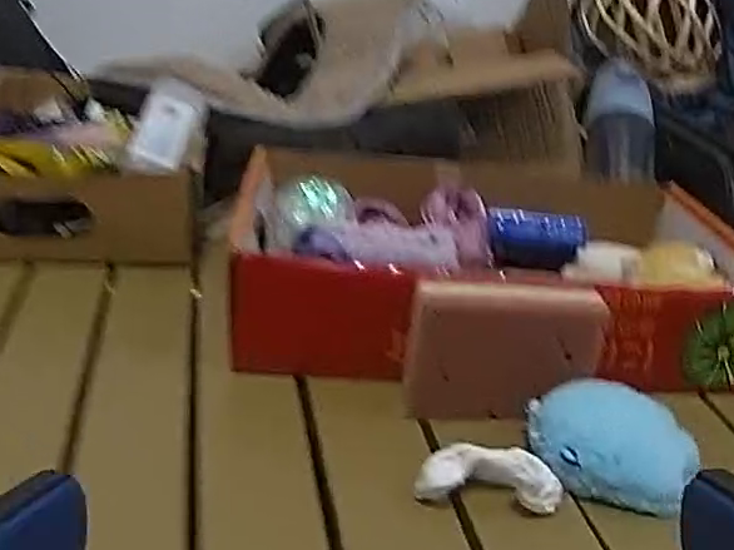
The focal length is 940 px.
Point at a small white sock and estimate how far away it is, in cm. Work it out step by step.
Position in the image: (489, 476)
Endpoints: (420, 470), (561, 485)
Apparent size = √((561 - 420)² + (485 - 470)²) = 142 px
Physical size ≈ 6.3 cm
Depth = focal length × physical size / apparent size = 940 × 6.3 / 142 = 41.7 cm
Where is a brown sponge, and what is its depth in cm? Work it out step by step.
Position in the image: (509, 350)
Endpoints: (406, 350), (601, 350)
Apparent size = 601 - 406 = 195 px
Physical size ≈ 10.2 cm
Depth = focal length × physical size / apparent size = 940 × 10.2 / 195 = 49.2 cm
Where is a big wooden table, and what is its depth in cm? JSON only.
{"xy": [167, 415], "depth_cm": 45.2}
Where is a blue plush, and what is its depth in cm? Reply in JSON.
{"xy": [614, 445], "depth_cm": 41.6}
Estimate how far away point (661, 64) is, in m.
1.11
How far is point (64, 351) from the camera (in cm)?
50.3
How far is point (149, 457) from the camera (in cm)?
41.4
